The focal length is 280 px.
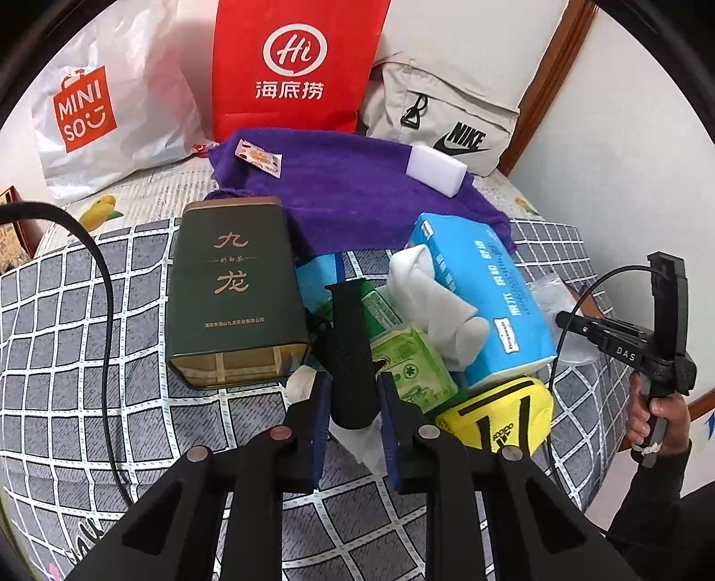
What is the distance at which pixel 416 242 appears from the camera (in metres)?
0.250

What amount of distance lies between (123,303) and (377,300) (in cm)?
21.3

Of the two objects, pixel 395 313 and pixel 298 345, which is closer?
pixel 298 345

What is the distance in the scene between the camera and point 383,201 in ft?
1.029

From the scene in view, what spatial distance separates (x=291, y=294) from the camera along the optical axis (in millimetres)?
150

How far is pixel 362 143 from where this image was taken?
35.4 centimetres

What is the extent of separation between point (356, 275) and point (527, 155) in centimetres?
72.4

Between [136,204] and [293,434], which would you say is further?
[136,204]

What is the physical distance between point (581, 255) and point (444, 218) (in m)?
0.425

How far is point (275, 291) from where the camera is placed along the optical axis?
146 millimetres

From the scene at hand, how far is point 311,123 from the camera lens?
0.342 m

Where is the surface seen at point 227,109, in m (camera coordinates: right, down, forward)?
(-0.182, -0.295, 0.289)

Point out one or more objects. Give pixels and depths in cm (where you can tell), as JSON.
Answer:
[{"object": "checked bed cover", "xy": [90, 313]}, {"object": "black strap", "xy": [346, 353], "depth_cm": 14.1}, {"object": "green tin", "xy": [233, 291], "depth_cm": 13.8}]

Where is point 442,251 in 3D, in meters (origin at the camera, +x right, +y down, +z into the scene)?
(0.074, -0.049, 0.213)

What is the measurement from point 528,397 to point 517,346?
48 mm

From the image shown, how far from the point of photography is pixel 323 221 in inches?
8.78

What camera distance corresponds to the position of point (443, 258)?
210 millimetres

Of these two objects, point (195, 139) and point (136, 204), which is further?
point (195, 139)
